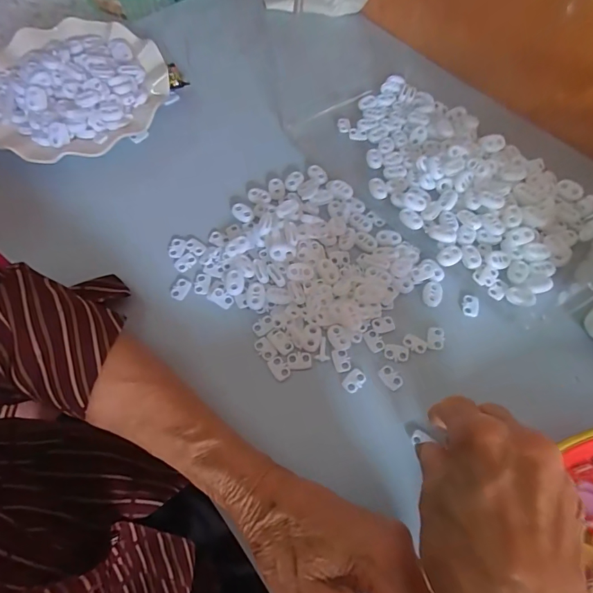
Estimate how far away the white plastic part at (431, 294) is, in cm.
32.9
